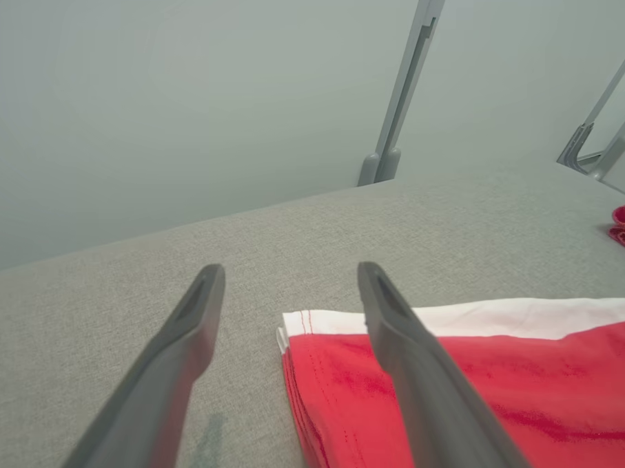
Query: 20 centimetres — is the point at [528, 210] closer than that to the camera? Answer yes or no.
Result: No.
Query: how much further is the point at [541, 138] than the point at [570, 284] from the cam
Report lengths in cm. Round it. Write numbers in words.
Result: Eighty-two centimetres.
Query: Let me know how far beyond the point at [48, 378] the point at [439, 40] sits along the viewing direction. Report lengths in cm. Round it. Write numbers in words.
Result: Forty-five centimetres.
